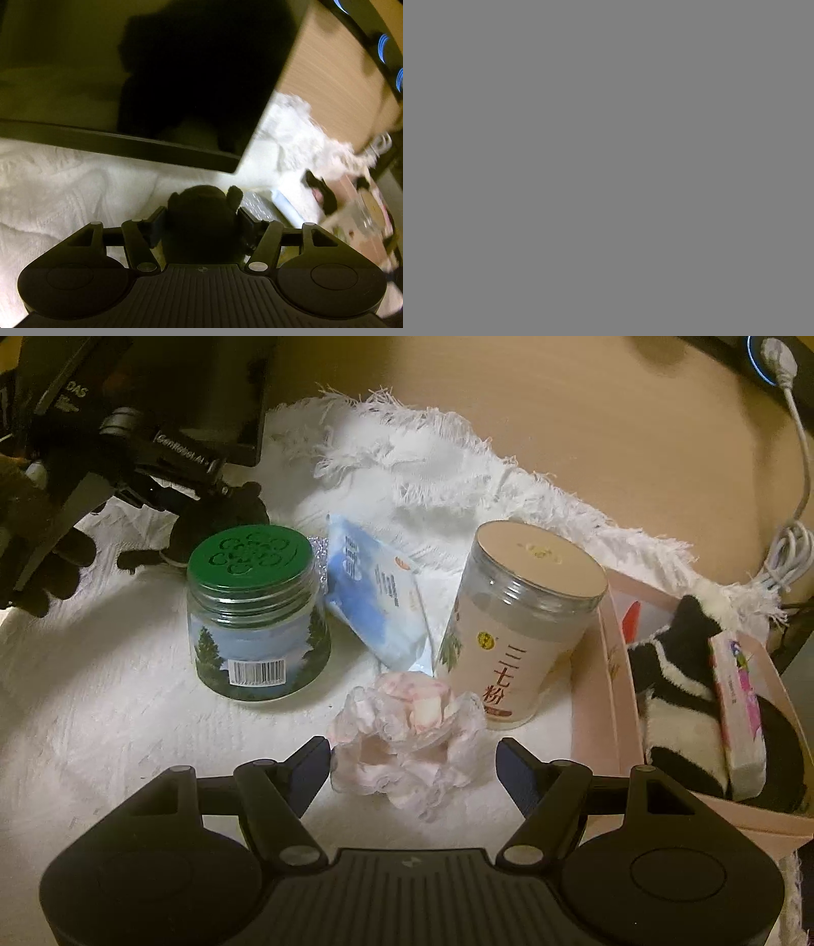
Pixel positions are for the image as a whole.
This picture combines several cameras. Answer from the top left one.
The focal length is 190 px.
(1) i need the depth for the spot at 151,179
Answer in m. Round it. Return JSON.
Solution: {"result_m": 0.19}
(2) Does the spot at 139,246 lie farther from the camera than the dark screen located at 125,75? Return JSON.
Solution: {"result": false}
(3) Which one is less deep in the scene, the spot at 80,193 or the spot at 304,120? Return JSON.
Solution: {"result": "spot at 80,193"}
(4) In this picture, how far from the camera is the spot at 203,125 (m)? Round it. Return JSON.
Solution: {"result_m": 0.13}
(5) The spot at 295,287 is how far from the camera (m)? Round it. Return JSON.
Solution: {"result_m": 0.05}
